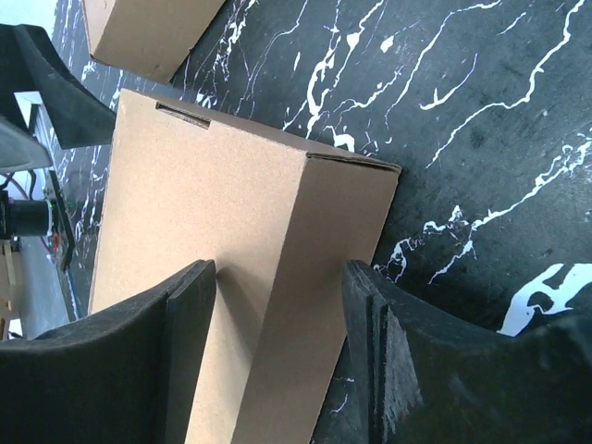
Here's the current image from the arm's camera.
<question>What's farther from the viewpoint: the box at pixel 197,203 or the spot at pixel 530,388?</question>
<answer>It's the box at pixel 197,203.</answer>
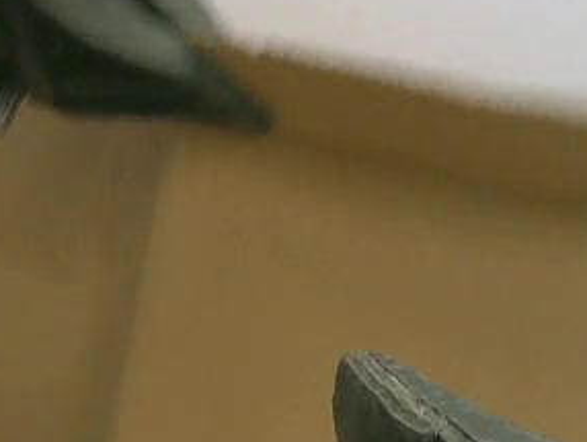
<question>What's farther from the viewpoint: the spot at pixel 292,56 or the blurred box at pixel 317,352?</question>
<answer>It's the blurred box at pixel 317,352.</answer>
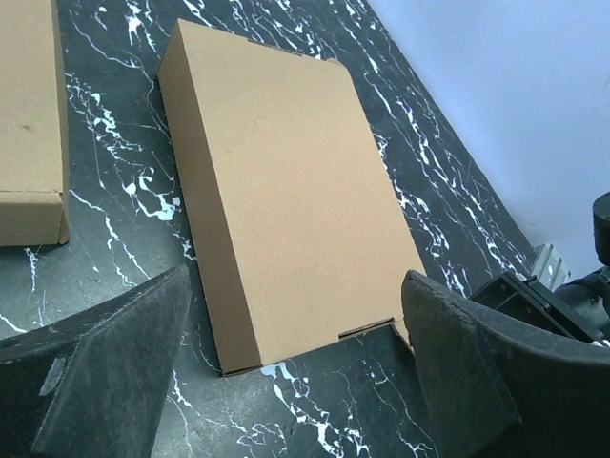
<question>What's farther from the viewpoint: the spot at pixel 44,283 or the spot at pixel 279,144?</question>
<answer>It's the spot at pixel 279,144.</answer>
